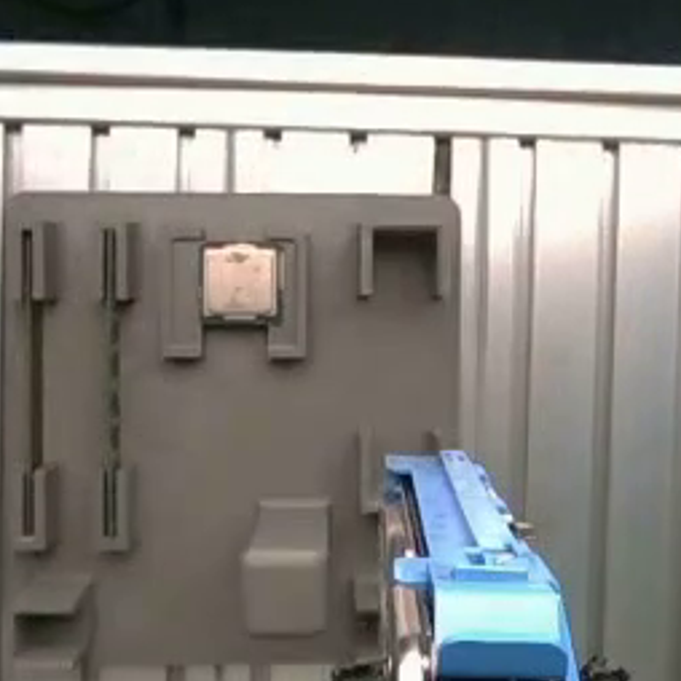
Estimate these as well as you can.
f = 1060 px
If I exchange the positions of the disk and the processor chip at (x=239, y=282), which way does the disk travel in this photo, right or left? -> left
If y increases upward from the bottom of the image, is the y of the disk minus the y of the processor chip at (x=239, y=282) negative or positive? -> negative
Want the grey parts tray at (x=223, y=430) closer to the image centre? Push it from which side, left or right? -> left
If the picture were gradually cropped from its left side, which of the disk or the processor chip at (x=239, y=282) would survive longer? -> the disk
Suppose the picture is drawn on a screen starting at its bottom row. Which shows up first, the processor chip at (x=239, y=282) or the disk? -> the disk
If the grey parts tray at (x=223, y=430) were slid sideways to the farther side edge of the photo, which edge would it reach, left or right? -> right
